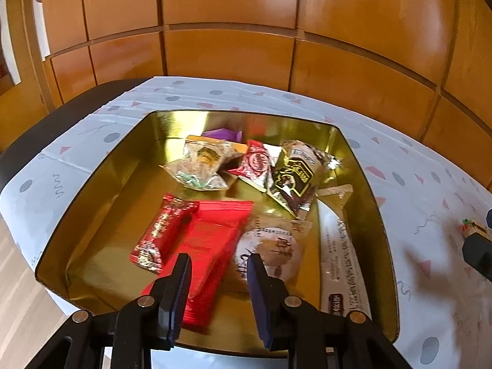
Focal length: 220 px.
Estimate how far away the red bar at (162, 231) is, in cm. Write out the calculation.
Physical size ≈ 2.8 cm
Edges: (150, 224), (177, 240)
Size in pixels = √((177 − 150)² + (240 − 224)²) = 31 px
Depth = focal length × physical size / size in pixels = 220 × 2.8 / 31 = 19.9 cm
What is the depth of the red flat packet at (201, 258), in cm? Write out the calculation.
Physical size ≈ 4.6 cm
Edges: (174, 249), (228, 268)
Size in pixels = √((228 − 174)² + (268 − 249)²) = 57 px
Depth = focal length × physical size / size in pixels = 220 × 4.6 / 57 = 17.8 cm
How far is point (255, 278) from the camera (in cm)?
9.6
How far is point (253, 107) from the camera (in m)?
0.399
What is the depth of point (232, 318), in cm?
15.7
